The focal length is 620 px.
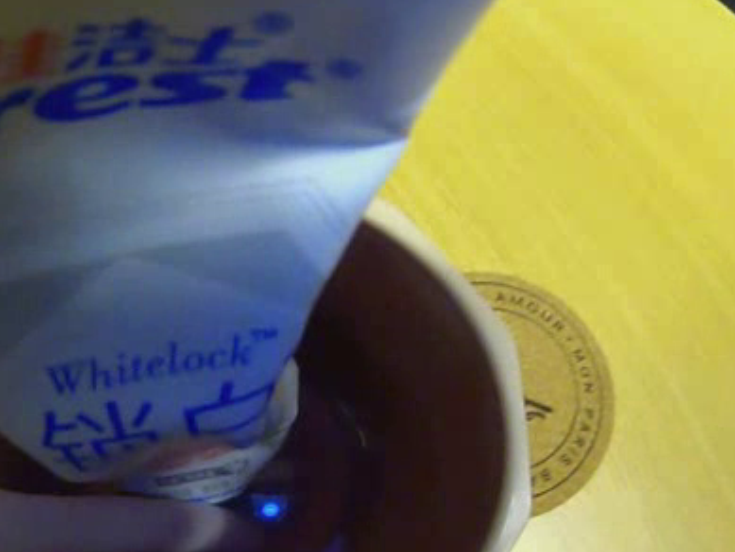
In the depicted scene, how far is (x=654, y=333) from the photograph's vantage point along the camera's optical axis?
0.743 ft

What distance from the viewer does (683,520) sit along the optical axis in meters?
0.192

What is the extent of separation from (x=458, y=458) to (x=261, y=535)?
0.178 feet

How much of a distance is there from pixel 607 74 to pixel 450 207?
0.161m

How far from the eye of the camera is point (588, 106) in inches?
11.15

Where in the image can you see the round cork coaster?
[560,392]

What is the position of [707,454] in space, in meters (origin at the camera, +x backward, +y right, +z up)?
(-0.207, 0.142, -0.074)

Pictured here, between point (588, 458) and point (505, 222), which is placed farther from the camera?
point (505, 222)

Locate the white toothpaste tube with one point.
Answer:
(84, 99)

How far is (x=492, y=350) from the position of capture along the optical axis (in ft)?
0.273

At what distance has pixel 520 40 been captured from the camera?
29.9 cm

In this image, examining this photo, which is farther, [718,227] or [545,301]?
[718,227]

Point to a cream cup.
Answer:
[480, 401]

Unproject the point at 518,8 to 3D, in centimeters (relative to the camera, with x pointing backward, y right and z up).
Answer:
(-31.7, 9.6, 17.6)

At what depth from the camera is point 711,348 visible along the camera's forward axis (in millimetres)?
231

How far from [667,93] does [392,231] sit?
0.310 metres

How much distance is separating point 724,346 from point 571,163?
113 millimetres

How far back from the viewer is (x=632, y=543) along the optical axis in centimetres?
18.4

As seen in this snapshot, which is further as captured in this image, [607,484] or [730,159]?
[730,159]

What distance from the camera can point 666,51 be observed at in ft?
1.108
